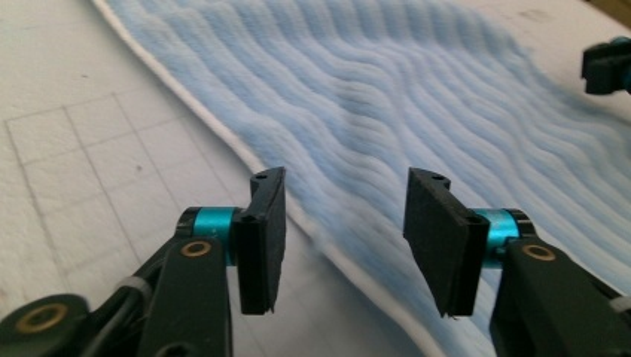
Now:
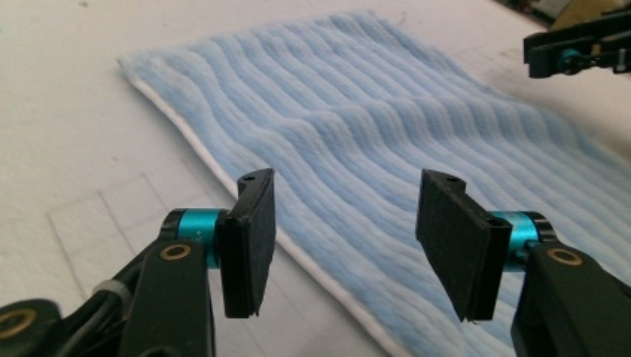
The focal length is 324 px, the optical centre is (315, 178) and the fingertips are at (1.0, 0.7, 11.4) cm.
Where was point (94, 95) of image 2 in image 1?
[68, 13]
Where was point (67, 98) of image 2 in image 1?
[39, 13]
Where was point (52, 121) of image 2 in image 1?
[20, 32]
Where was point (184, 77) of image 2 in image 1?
[165, 24]
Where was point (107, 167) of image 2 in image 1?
[75, 83]
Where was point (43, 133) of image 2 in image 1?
[9, 43]
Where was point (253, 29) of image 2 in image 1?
out of view
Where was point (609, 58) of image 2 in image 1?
out of view
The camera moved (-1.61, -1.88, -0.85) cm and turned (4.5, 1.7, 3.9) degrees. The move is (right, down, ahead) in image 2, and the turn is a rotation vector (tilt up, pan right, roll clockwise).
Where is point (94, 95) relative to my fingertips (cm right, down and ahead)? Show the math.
Match in image 1: (68, 13)
Lens distortion: small
Without the rotation = (68, 13) rotated by (-4.5, -1.7, -3.9) degrees = (52, 57)
Parallax in x = 52 − 94 = -42 px
Pixels from centre = 52 − 315 = -263 px
Depth = (focal length × move right − pixels from centre × move ahead) ÷ parallax = (324 × (-1.61) − (-263) × (-0.85)) ÷ (-42) = (-521.64 − 223.55) ÷ (-42) = -745.19 ÷ (-42) = 17.7 cm
Right of the camera ≈ -12.2 cm
Down from the camera ≈ -4.6 cm
Offset = (right, down, depth) − fingertips = (-12.2, -4.6, 17.7) − (1.0, 0.7, 11.4) = (-13.2, -5.3, 6.3) cm
Is that point where the fingertips would close? no
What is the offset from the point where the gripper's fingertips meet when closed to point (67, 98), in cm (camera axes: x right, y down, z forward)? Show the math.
Match in image 1: (39, 13)
Lens distortion: small
Without the rotation = (39, 13) rotated by (-4.5, -1.7, -3.9) degrees = (22, 59)
Parallax in x = 22 − 67 = -45 px
Pixels from centre = 22 − 315 = -293 px
Depth = (focal length × move right − pixels from centre × move ahead) ÷ parallax = (324 × (-1.61) − (-293) × (-0.85)) ÷ (-45) = (-521.64 − 249.05) ÷ (-45) = -770.69 ÷ (-45) = 17.1 cm
Right of the camera = (x − centre x) × depth ÷ focal length = (67 − 315) × 17.1 ÷ 324 = -13.1 cm
Down from the camera = (y − centre y) × depth ÷ focal length = (98 − 178) × 17.1 ÷ 324 = -4.2 cm
Offset = (right, down, depth) − fingertips = (-13.1, -4.2, 17.1) − (1.0, 0.7, 11.4) = (-14.1, -4.9, 5.7) cm
Is that point where the fingertips would close? no
